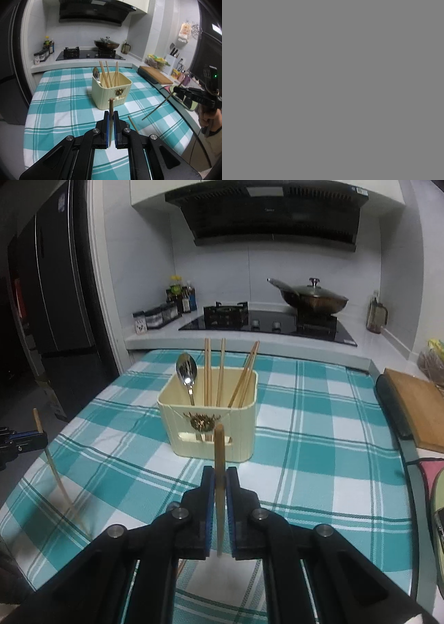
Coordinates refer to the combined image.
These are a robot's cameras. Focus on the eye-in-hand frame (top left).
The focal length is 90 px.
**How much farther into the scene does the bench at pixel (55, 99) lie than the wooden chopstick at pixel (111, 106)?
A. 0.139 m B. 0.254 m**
B

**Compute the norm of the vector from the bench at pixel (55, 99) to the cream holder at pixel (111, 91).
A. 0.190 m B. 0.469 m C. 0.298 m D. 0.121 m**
C

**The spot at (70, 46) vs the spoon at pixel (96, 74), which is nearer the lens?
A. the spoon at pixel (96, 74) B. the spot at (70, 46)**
A

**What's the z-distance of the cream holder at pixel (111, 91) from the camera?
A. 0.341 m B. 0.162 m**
A

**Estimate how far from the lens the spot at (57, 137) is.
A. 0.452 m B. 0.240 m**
B

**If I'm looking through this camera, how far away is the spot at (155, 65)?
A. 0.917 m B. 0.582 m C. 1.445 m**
A

